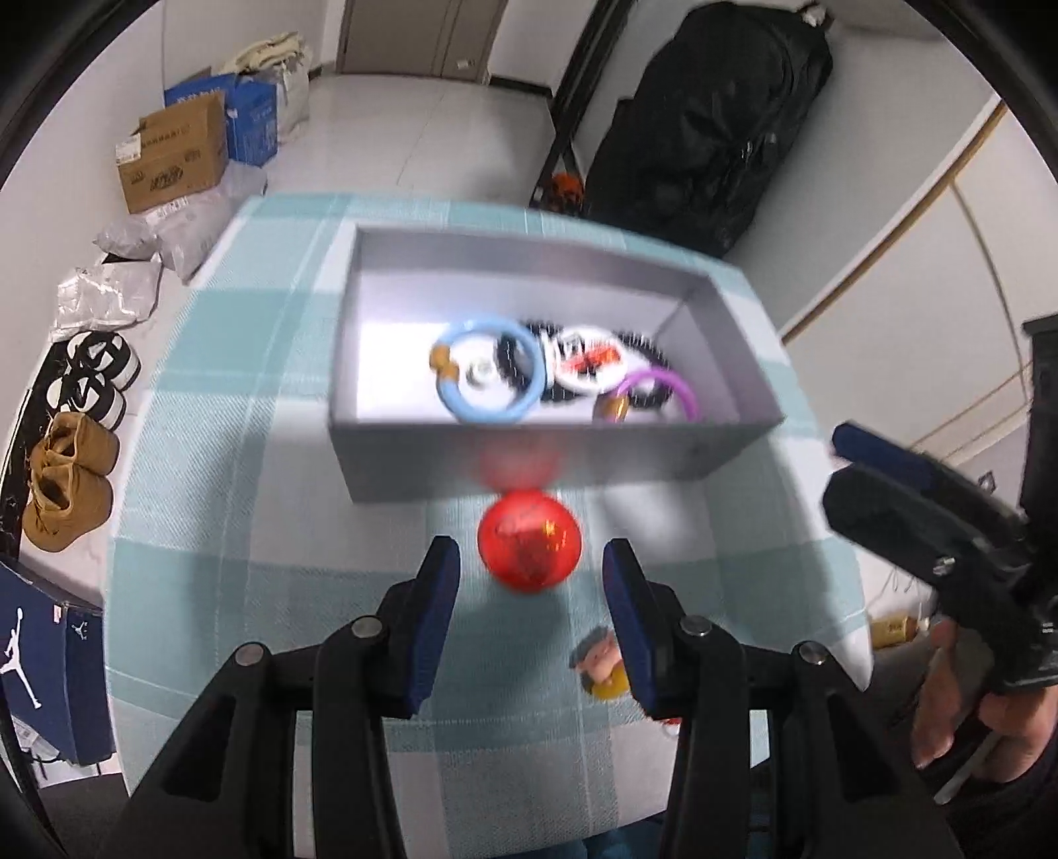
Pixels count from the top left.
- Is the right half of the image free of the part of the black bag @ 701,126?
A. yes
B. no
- B
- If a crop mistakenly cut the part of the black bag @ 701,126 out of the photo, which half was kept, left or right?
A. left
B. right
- A
